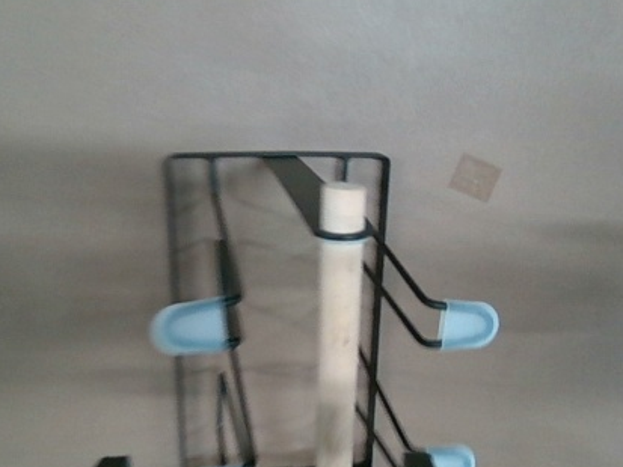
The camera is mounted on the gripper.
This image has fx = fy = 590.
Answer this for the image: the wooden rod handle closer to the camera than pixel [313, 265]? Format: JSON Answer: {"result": true}
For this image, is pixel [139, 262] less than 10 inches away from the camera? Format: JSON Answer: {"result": false}
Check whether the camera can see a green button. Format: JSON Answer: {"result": false}
